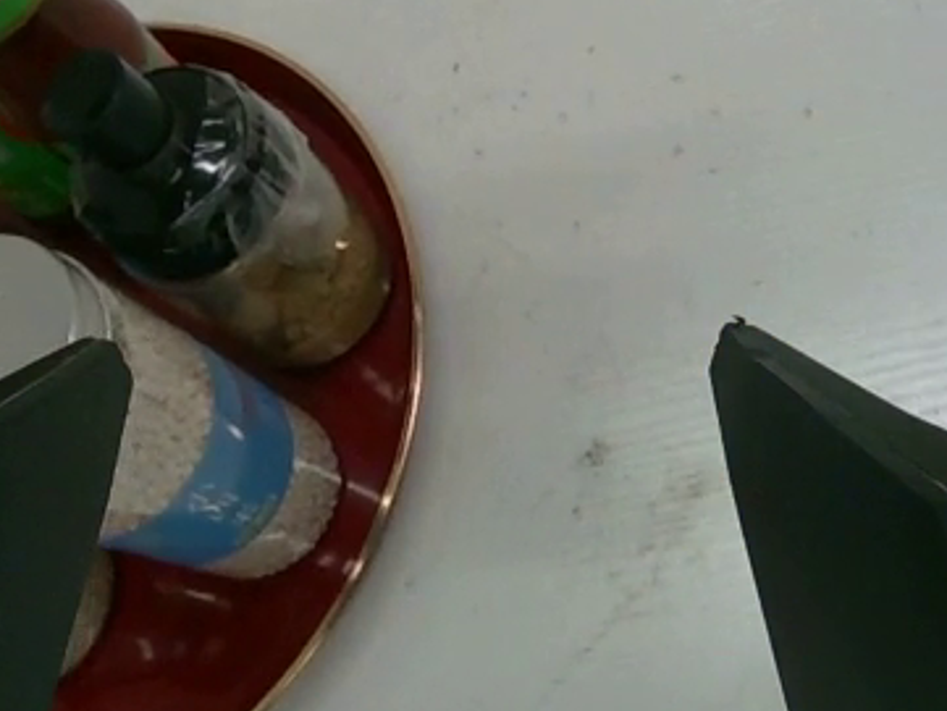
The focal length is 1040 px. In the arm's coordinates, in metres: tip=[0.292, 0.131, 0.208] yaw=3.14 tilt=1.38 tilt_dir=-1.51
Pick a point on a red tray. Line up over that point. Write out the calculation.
Red tray: pixel (192, 659)
Where the gripper would land: (637, 573)
Gap right in the image ≈ -0.144 m
Gap up in the image ≈ -0.018 m
Image right, in the arm's axes = (cos(yaw), sin(yaw)) = (cos(3.14), sin(3.14)) = (-1.000, 0.002)
Image up, in the arm's axes = (-sin(yaw), cos(yaw)) = (-0.002, -1.000)
Move = gap right × image right + gap up × image up = -0.144 × (-1.000, 0.002) + (-0.018) × (-0.002, -1.000) = (0.144, 0.018) m
Target = tip + move = (0.292, 0.131) + (0.144, 0.018) = (0.436, 0.149) m
Length of the move = √(0.144² + 0.018²) = 0.145 m
Lined up before moving (within 0.02 m)? 0.145 ≥ 0.02, so no
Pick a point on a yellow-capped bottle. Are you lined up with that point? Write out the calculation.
Yellow-capped bottle: pixel (1, 3)
Where the gripper would land: (637, 573)
Gap right in the image ≈ -0.137 m
Gap up in the image ≈ 0.137 m
Image right, in the arm's axes = (cos(yaw), sin(yaw)) = (cos(3.14), sin(3.14)) = (-1.000, 0.002)
Image up, in the arm's axes = (-sin(yaw), cos(yaw)) = (-0.002, -1.000)
Move = gap right × image right + gap up × image up = -0.137 × (-1.000, 0.002) + 0.137 × (-0.002, -1.000) = (0.137, -0.137) m
Target = tip + move = (0.292, 0.131) + (0.137, -0.137) = (0.429, -0.006) m
Length of the move = √(0.137² + (-0.137)²) = 0.194 m
Lined up (within 0.02 m)? 0.194 ≥ 0.02, so no
